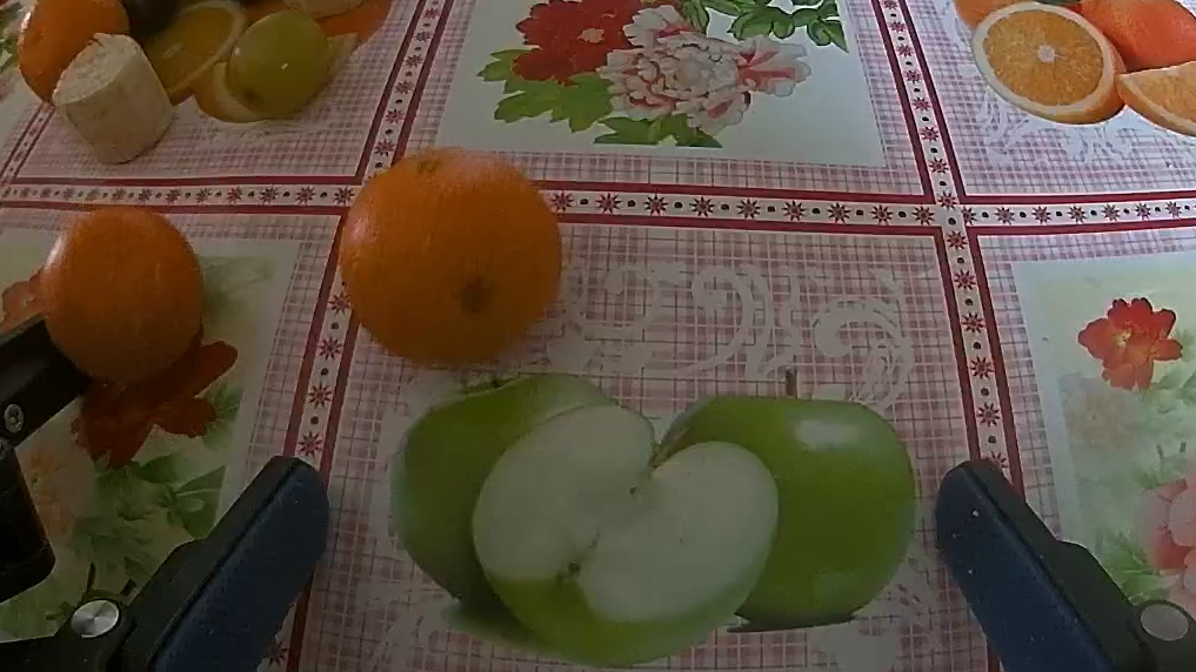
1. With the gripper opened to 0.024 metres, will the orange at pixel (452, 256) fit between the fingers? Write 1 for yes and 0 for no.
0
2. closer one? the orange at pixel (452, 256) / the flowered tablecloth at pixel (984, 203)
the orange
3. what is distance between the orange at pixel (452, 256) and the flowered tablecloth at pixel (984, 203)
4.2 inches
